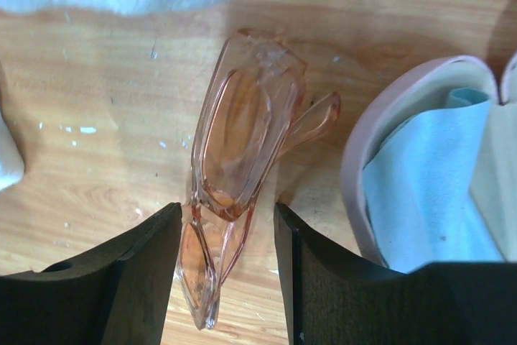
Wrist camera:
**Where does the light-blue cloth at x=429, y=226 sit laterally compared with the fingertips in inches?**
right: 2.9

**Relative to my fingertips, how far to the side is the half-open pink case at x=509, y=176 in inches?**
right: 4.0

